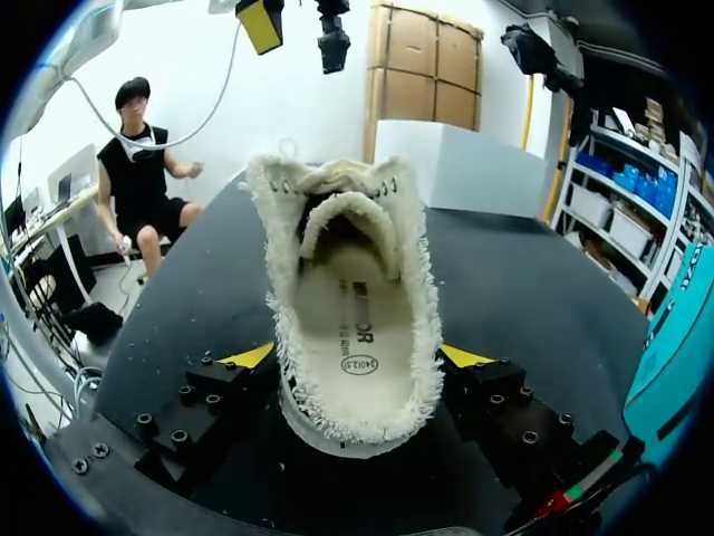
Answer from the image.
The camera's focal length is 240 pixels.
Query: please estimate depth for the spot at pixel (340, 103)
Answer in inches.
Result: about 48.7 in
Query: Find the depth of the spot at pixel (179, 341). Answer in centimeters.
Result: about 12.2 cm
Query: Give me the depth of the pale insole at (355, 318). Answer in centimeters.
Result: about 12.9 cm
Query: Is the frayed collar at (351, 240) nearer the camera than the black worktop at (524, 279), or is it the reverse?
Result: the frayed collar
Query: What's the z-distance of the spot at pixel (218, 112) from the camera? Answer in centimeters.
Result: about 109.9 cm
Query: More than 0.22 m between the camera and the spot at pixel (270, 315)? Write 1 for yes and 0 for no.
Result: 0
